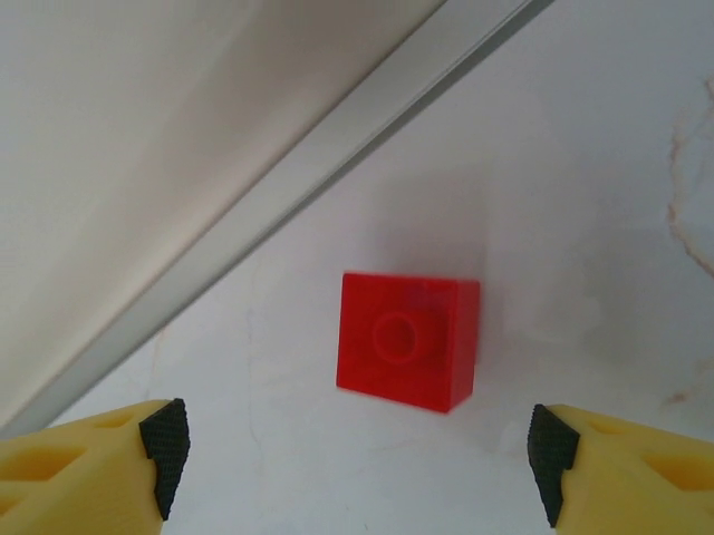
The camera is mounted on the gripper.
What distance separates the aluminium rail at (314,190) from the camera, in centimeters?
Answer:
Depth: 15.8 centimeters.
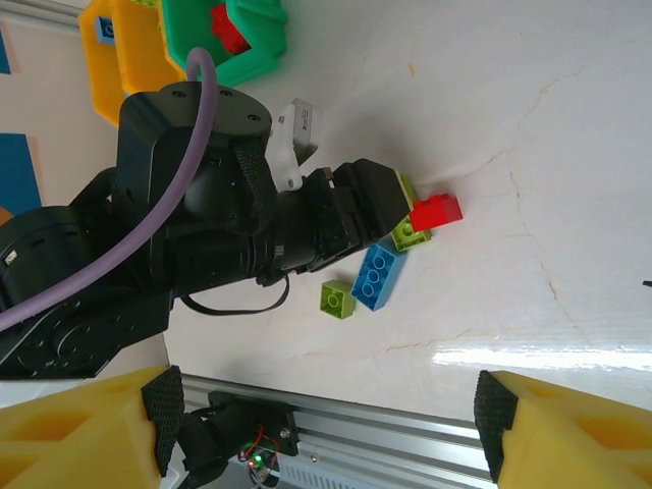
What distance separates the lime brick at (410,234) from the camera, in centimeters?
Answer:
Depth: 36.2 centimeters.
